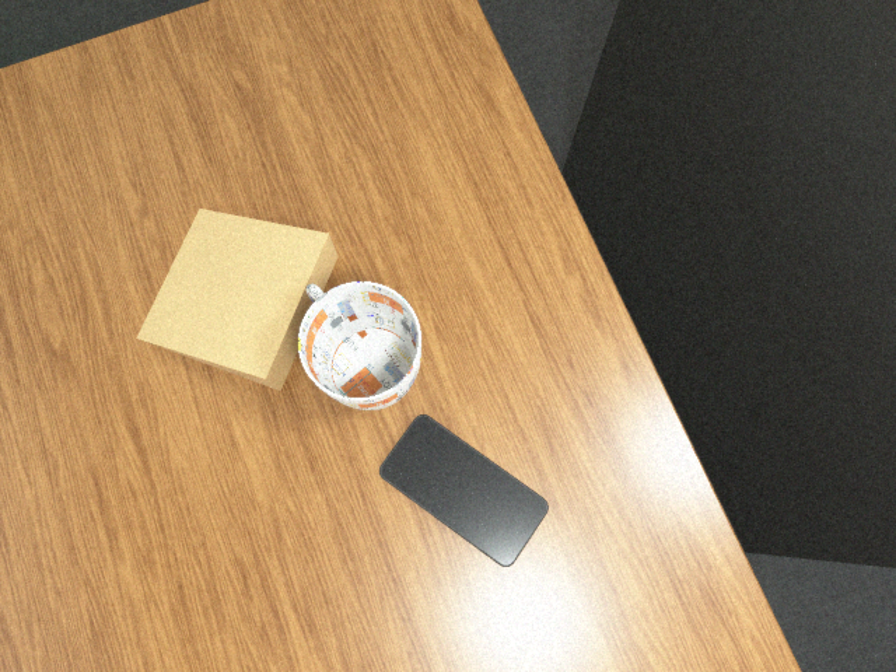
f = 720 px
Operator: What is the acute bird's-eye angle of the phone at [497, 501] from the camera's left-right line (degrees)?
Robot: 36
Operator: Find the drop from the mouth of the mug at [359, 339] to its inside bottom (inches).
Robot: 4.3
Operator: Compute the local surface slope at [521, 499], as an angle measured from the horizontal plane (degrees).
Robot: 0
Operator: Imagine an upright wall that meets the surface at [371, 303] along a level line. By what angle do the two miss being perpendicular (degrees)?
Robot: 86
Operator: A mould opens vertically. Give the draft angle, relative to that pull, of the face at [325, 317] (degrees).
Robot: 3
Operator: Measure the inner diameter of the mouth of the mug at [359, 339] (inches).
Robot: 3.7
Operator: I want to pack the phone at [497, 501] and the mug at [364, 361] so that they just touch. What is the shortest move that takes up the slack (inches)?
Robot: 0.9
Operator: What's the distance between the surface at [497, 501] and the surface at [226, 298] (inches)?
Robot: 12.3
